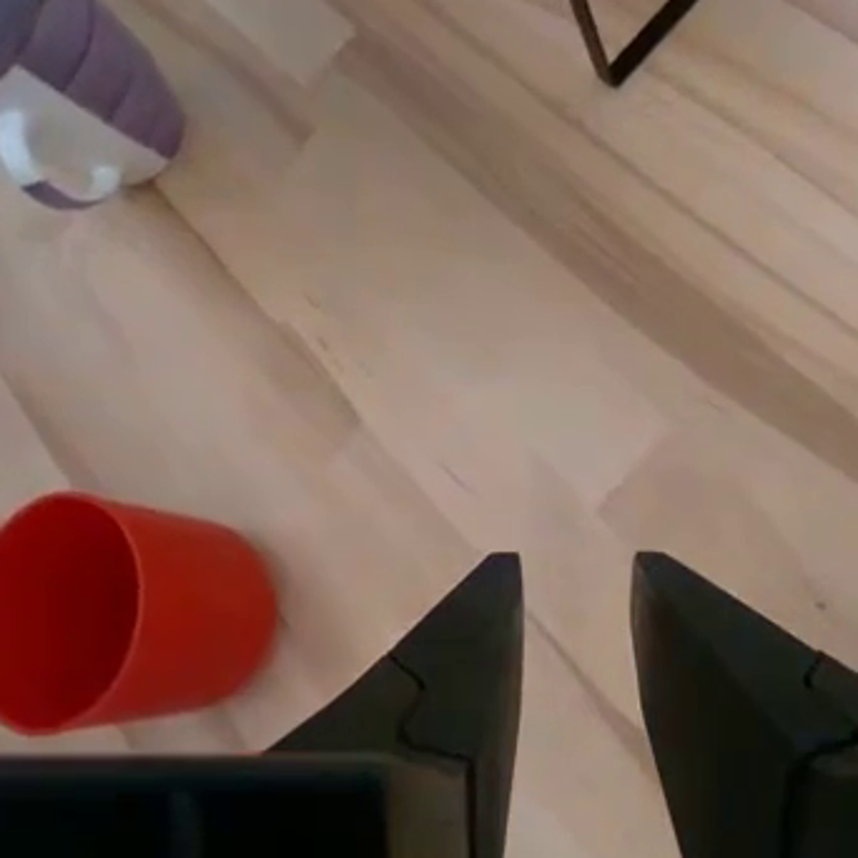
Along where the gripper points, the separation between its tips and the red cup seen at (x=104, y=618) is 206 millimeters.
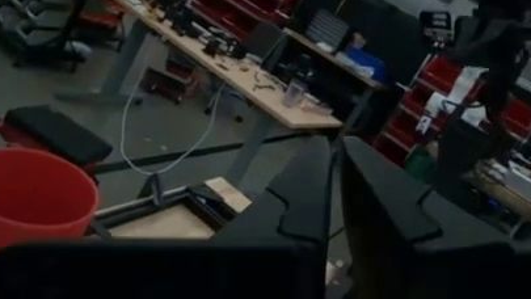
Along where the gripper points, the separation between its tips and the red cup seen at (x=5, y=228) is 106 millimeters.
